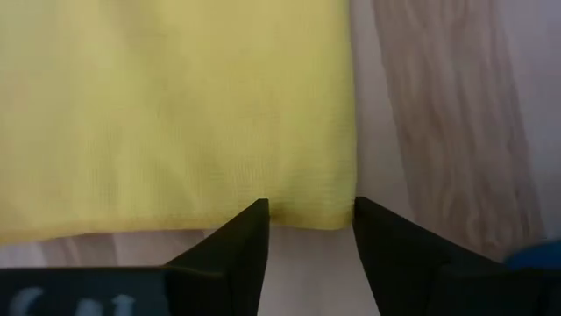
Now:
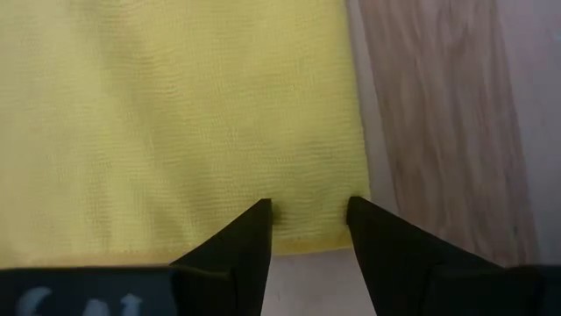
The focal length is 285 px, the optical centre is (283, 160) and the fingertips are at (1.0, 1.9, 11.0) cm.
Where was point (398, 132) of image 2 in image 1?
[405, 102]
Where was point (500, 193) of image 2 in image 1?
[503, 162]
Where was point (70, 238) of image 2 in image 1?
[76, 204]
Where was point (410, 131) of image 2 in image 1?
[416, 101]
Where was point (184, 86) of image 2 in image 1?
[198, 62]
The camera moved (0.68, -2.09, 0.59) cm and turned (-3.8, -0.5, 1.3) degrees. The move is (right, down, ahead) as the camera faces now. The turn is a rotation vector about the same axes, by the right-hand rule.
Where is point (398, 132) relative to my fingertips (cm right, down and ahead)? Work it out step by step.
Match in image 1: (405, 102)
Lens distortion: small
Without the rotation = (405, 102) rotated by (3.8, 0.5, -1.3) degrees = (408, 79)
Parallax in y = 79 - 132 = -53 px
Pixels from centre = 79 - 160 = -81 px
Depth = (focal length * move down - pixels from centre * move ahead) / parallax = (285 * (-2.09) - (-81) * 0.59) / (-53) = (-595.65 - (-47.79)) / (-53) = -547.86 / (-53) = 10.3 cm
Right of the camera = (x - centre x) * depth / focal length = (398 - 283) * 10.3 / 285 = 4.2 cm
Down from the camera = (y - centre y) * depth / focal length = (132 - 160) * 10.3 / 285 = -1.0 cm
Offset = (right, down, depth) - fingertips = (4.2, -1.0, 10.3) - (1.0, 1.9, 11.0) = (3.2, -2.9, -0.7) cm
Between the fingers? no
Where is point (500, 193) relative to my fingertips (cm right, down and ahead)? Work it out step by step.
Match in image 1: (503, 162)
Lens distortion: small
Without the rotation = (503, 162) rotated by (3.8, 0.5, -1.3) degrees = (507, 138)
Parallax in y = 138 - 193 = -55 px
Pixels from centre = 138 - 160 = -22 px
Depth = (focal length * move down - pixels from centre * move ahead) / parallax = (285 * (-2.09) - (-22) * 0.59) / (-55) = (-595.65 - (-12.98)) / (-55) = -582.67 / (-55) = 10.6 cm
Right of the camera = (x - centre x) * depth / focal length = (500 - 283) * 10.6 / 285 = 8.1 cm
Down from the camera = (y - centre y) * depth / focal length = (193 - 160) * 10.6 / 285 = 1.2 cm
Offset = (right, down, depth) - fingertips = (8.1, 1.2, 10.6) - (1.0, 1.9, 11.0) = (7.1, -0.7, -0.4) cm
Between the fingers? no
